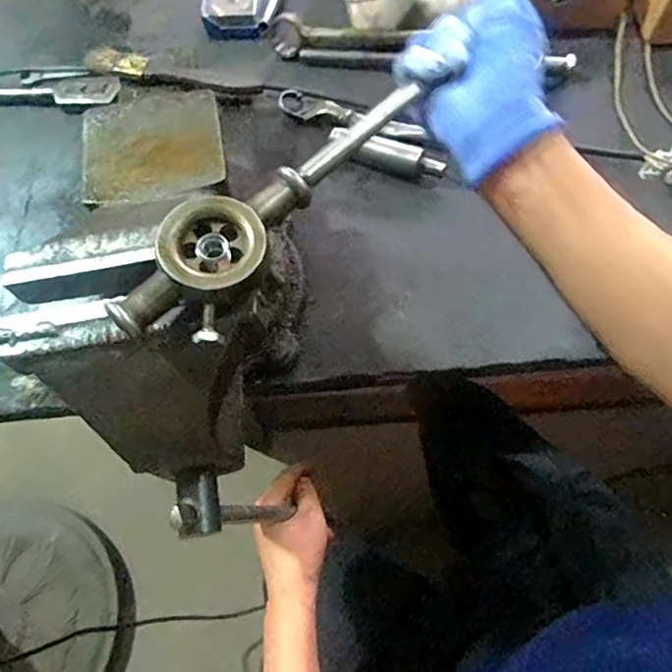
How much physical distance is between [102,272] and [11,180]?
382mm

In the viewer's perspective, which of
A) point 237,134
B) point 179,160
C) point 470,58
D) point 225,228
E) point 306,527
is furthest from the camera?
point 237,134

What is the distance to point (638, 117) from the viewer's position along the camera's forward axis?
60.0 cm

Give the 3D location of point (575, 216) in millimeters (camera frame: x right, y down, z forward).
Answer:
(147, -73, 344)

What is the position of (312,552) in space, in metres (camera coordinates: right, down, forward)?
(-0.020, 0.184, 0.475)

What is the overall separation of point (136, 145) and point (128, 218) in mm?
109

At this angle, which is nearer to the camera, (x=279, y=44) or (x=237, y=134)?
(x=237, y=134)

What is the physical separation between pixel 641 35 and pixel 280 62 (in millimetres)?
421

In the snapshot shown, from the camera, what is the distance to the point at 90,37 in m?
0.711

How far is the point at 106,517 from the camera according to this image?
1.075 metres

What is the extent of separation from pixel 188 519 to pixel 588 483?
1.335ft

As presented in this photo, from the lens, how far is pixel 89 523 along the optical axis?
40.59 inches

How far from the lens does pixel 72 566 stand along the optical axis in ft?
3.219

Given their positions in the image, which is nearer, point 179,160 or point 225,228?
point 225,228

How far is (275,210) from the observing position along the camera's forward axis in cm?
32.5

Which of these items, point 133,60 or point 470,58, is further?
point 133,60

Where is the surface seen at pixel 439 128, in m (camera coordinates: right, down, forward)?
(0.066, -0.133, 0.357)

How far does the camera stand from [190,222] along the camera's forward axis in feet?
1.016

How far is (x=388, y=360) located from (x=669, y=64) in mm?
485

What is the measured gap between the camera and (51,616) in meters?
0.935

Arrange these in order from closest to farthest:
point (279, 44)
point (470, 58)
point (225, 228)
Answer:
point (225, 228), point (470, 58), point (279, 44)

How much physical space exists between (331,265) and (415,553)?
35.0cm

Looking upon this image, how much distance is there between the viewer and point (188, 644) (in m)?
1.055
